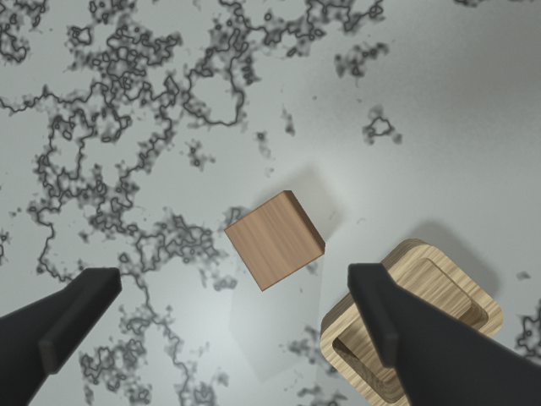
Can you estimate how far the cube seen at (275,239) is from the tray seen at (423,283)?
a) 4 inches b) 32 inches c) 8 inches d) 16 inches
Answer: a
What depth does the camera see point (109,368) at?
a) 16 inches b) 24 inches c) 10 inches
Answer: c
In three-dimensional space, how far apart are point (481,114) and point (312,57)?
a) 3 inches b) 2 inches c) 4 inches
Answer: c
